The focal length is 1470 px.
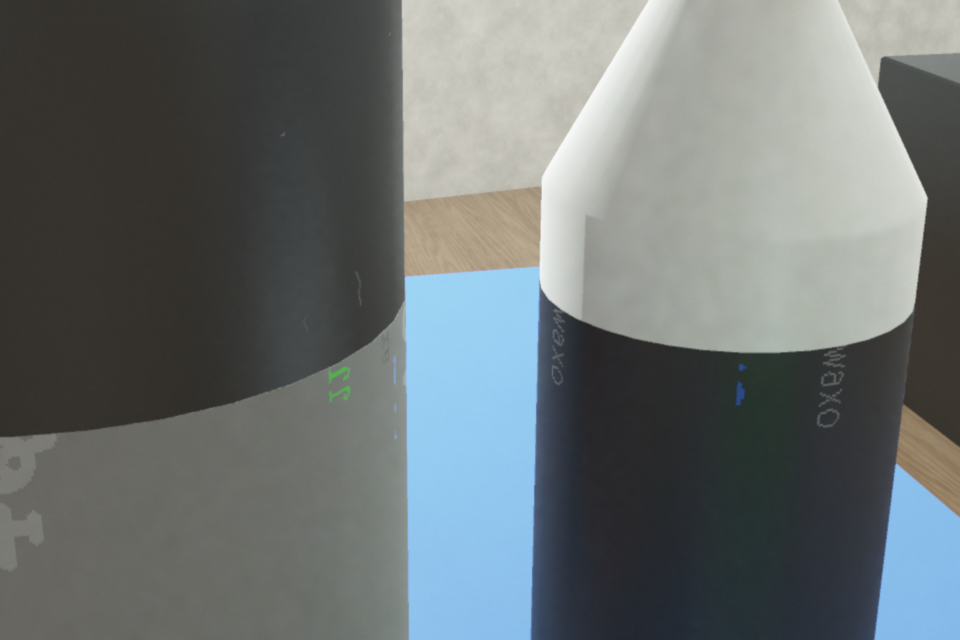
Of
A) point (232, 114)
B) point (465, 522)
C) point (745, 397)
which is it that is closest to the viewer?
point (232, 114)

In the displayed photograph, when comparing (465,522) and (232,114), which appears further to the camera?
(465,522)

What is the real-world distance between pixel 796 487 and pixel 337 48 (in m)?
0.144

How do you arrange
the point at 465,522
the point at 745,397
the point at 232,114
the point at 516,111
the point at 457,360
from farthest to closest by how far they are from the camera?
the point at 516,111
the point at 457,360
the point at 465,522
the point at 745,397
the point at 232,114

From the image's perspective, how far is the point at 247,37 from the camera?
0.127 metres

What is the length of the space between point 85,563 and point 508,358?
0.412 metres

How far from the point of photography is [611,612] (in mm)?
267

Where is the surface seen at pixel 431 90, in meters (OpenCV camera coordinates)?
(-0.111, -0.523, 3.352)

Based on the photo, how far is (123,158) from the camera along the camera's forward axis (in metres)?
0.124

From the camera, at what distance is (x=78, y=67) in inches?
4.72

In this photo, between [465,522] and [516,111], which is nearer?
[465,522]

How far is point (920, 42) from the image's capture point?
3.874 metres

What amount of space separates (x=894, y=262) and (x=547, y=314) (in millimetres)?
61

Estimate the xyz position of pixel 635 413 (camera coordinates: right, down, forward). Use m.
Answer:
(0.027, 0.016, 0.252)

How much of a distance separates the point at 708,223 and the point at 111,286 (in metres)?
0.130

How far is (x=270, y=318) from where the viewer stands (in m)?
0.137

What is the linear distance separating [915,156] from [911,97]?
90mm

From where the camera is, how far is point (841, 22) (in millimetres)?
248

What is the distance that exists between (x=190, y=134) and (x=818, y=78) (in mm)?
142

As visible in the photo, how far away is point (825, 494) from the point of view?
0.835 feet

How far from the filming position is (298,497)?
0.476 ft

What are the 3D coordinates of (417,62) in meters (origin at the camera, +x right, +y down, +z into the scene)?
(-0.141, -0.581, 3.316)
